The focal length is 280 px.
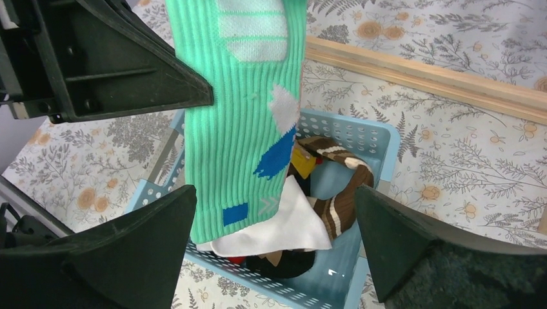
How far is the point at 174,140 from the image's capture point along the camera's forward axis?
393mm

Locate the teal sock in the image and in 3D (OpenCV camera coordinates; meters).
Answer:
(238, 115), at (-0.023, -0.026, 0.173)

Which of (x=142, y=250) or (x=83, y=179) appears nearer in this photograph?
(x=142, y=250)

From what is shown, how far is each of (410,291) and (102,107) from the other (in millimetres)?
182

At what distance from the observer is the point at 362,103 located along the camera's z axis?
0.42 metres

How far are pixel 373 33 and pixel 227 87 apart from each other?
1.286 feet

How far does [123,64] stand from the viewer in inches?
6.24

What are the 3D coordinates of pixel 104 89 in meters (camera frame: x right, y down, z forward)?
(-0.102, -0.041, 0.164)

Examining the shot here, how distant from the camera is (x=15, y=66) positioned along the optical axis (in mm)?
143

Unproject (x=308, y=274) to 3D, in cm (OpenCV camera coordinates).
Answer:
(3.9, 14.2, 33.7)

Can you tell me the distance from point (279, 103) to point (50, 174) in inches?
22.76

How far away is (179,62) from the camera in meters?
0.16

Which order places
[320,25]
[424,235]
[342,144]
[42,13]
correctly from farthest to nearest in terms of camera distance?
[320,25], [342,144], [42,13], [424,235]

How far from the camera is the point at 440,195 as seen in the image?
338 mm

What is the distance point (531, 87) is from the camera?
0.36 m

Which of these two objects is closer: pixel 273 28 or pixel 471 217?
pixel 273 28

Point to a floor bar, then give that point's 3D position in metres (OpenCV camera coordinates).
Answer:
(425, 78), at (0.204, -0.109, 0.379)

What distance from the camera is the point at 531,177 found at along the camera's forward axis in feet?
1.04
